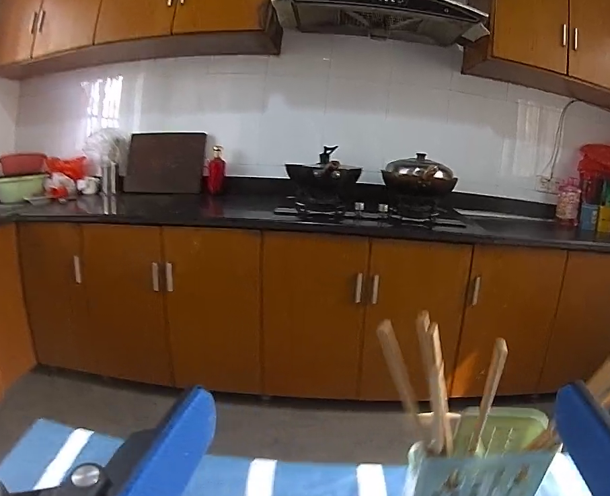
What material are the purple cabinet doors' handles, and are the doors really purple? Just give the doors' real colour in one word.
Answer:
Brown
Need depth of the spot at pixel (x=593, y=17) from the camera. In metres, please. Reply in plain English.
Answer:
It's 1.33 m away.
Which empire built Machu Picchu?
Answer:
The Inca Empire
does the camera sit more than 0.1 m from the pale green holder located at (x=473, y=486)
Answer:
Yep.
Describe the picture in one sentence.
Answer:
A kitchen with wooden cabinets, a dark countertop and two covered pans on a stove is seen past a striped cloth, a holder of wooden utensils and blue gripper fingers.
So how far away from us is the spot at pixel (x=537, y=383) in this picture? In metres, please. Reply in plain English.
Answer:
Depth: 1.51 m.
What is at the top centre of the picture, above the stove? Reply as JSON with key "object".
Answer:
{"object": "range hood"}
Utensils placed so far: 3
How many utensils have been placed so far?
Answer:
3 utensils
